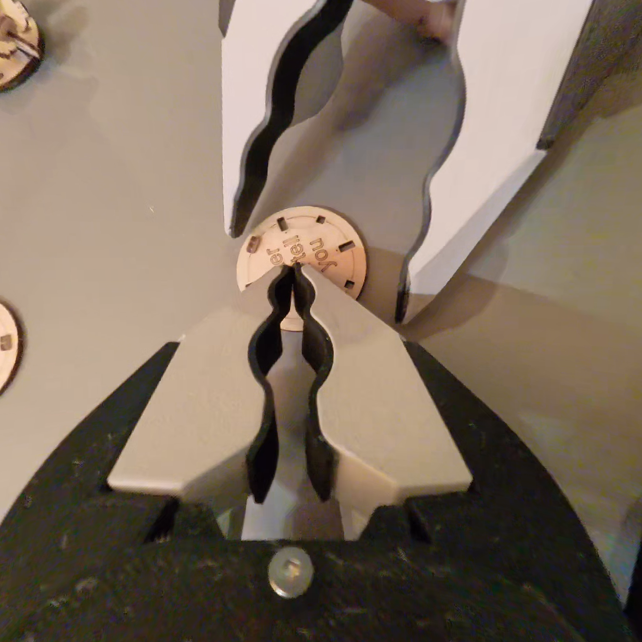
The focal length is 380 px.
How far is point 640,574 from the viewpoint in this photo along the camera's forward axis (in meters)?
0.13

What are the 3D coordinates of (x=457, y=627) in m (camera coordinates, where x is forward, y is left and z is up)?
(0.047, -0.016, -0.037)

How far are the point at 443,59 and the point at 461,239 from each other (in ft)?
0.36

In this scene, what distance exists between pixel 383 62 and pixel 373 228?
81 mm

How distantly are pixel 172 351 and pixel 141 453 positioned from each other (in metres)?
0.03

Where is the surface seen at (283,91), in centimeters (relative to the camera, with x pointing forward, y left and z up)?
(11.7, 1.2, 7.2)

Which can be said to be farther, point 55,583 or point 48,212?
point 48,212

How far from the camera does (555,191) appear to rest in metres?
0.15

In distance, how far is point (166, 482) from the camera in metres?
0.06

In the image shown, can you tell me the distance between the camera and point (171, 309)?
158 millimetres

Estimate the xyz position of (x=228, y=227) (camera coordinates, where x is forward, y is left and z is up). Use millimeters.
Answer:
(146, 37, 37)

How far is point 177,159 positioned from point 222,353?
12.4 cm

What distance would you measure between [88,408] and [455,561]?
0.499 feet

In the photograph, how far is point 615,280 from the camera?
14.4 cm

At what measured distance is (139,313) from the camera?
0.520ft

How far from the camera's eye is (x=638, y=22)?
7.9 cm

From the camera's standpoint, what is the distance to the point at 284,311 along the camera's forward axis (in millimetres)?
120

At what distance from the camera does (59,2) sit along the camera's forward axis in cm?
20.1

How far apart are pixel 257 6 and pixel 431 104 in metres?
0.09

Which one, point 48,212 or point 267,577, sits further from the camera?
point 48,212
